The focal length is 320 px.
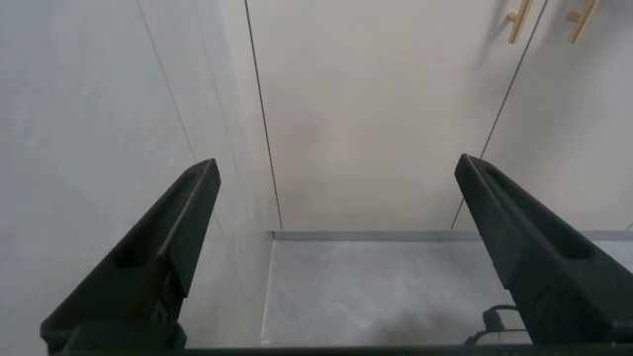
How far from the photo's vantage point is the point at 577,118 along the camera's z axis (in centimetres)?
56.5

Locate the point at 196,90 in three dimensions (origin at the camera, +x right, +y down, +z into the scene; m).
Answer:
(-0.120, -0.093, 0.326)

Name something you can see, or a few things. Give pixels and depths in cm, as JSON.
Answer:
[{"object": "cabinet", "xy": [376, 109], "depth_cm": 53.2}]

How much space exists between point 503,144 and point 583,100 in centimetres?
13.5

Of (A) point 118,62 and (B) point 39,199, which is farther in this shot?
(A) point 118,62

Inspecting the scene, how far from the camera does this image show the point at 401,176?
643 millimetres

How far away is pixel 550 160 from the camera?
62.9 centimetres

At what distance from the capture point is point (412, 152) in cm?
60.2

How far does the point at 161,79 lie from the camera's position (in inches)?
10.10

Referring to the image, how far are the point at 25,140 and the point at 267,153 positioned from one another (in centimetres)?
45.6

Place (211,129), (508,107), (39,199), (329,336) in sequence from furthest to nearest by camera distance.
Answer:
(329,336) → (508,107) → (211,129) → (39,199)

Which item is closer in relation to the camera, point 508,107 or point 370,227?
point 508,107

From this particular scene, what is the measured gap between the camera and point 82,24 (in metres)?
0.174

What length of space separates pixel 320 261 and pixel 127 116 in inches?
26.69

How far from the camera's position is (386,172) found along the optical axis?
63.6 centimetres

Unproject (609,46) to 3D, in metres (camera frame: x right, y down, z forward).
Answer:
(0.437, -0.201, 0.472)

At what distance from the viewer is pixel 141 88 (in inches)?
9.08

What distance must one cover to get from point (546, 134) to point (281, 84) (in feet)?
1.605
